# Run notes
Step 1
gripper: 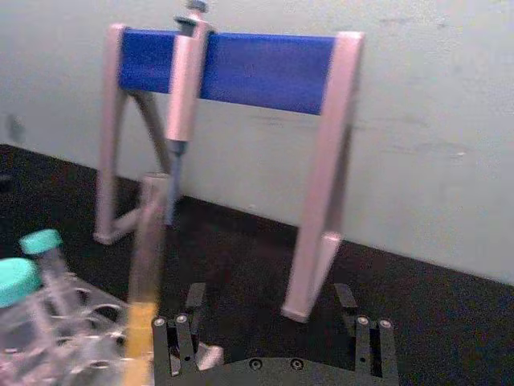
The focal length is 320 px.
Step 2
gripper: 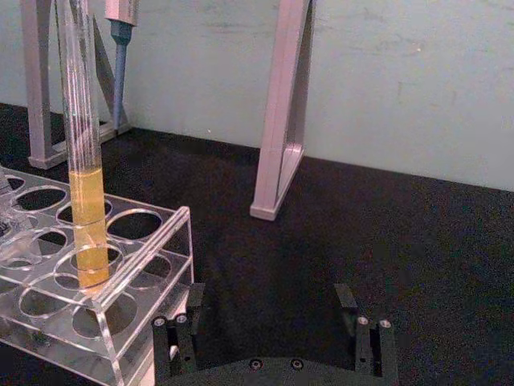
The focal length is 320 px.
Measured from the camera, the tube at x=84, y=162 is 7.0 inches away.
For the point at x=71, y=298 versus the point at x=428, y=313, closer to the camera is the point at x=71, y=298.
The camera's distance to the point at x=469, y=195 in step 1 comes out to 14.8 inches.
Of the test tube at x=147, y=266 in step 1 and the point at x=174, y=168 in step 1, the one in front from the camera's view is the test tube at x=147, y=266 in step 1.
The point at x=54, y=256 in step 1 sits 9.4 inches from the camera.
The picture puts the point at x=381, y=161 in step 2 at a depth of 17.1 inches.
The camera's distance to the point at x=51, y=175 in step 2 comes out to 14.4 inches.
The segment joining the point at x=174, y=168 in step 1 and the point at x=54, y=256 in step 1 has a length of 5.8 inches.
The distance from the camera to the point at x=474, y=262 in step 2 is 10.9 inches.
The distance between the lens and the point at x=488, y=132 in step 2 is 15.1 inches.
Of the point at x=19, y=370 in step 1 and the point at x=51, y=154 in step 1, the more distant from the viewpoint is the point at x=51, y=154 in step 1.
